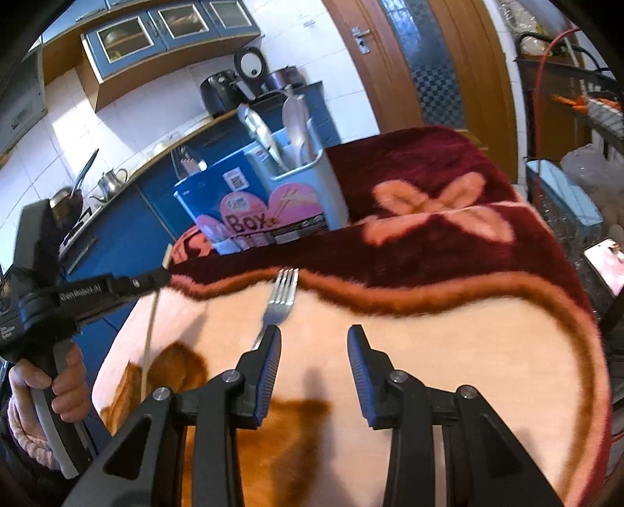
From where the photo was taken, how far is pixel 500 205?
0.578ft

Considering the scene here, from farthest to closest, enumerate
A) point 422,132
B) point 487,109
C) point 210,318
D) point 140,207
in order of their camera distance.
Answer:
1. point 487,109
2. point 140,207
3. point 422,132
4. point 210,318

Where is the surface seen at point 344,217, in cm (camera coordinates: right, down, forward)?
(3.7, -6.2, 27.0)

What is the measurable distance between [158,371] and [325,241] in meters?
0.229

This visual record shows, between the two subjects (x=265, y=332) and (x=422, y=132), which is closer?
(x=265, y=332)

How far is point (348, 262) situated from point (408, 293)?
0.063 m

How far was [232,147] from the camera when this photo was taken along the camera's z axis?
85.4 cm

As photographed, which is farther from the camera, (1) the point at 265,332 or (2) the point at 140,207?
(2) the point at 140,207

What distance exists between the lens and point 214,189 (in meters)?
0.233

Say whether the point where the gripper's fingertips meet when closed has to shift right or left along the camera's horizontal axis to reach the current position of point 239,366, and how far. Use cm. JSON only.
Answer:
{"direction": "left", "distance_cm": 3.0}

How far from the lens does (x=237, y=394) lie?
72 millimetres

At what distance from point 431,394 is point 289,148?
0.268 m

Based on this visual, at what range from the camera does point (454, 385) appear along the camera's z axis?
0.337 ft

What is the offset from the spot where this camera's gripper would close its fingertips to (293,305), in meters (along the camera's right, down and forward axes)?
(-0.017, -0.008, 0.065)

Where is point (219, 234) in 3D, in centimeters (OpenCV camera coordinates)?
(-11.8, -4.5, 28.5)

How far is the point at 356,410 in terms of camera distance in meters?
0.117

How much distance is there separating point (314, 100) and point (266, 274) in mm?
1415

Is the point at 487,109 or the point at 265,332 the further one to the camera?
the point at 487,109

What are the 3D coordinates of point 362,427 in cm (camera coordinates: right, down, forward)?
(2.7, 8.5, 10.8)

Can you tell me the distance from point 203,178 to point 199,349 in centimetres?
17.6

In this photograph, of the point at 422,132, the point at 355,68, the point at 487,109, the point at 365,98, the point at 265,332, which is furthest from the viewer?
the point at 365,98

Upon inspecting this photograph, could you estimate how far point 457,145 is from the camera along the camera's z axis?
0.277 meters

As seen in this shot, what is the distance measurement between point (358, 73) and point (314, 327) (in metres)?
1.469

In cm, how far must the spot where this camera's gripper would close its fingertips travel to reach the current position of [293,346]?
4.4

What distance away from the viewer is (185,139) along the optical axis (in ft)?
2.207

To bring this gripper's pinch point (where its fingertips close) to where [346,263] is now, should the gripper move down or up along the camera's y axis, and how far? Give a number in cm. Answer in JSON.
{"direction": "up", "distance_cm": 4.2}

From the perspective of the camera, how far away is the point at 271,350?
10.0 cm
